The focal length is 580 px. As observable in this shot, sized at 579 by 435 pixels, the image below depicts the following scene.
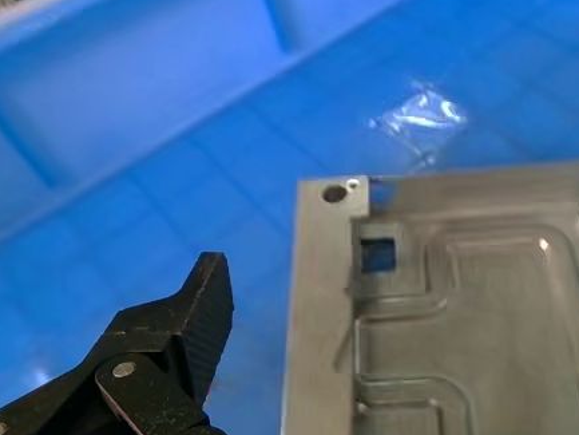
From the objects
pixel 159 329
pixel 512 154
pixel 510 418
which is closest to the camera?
pixel 159 329

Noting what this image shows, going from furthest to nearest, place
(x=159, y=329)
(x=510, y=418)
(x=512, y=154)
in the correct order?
1. (x=512, y=154)
2. (x=510, y=418)
3. (x=159, y=329)

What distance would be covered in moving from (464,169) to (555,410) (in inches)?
5.18

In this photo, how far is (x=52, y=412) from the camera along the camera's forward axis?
0.10 metres

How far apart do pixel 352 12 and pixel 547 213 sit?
0.20 m

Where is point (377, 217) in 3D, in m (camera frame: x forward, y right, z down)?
(0.271, 0.042, 0.000)

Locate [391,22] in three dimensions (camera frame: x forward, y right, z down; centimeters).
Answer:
(38.5, 6.9, -13.1)

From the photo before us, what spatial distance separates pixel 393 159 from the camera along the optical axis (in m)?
0.30

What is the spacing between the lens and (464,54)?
348mm

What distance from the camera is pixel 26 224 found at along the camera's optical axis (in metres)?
0.34

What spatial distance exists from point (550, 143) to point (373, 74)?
0.386ft

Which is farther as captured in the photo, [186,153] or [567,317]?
[186,153]

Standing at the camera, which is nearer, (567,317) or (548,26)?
(567,317)

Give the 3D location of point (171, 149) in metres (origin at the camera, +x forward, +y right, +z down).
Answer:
(0.349, -0.066, -0.039)

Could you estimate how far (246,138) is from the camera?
34.3 centimetres

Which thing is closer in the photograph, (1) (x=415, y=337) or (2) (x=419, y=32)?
(1) (x=415, y=337)

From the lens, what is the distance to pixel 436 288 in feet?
0.80

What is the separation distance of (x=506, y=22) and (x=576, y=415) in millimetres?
258

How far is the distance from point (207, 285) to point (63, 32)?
200mm

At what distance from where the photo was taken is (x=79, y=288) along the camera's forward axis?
30.0 cm

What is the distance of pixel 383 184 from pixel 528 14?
0.582 ft

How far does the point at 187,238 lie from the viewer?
303 millimetres

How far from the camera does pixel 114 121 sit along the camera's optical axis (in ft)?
1.08
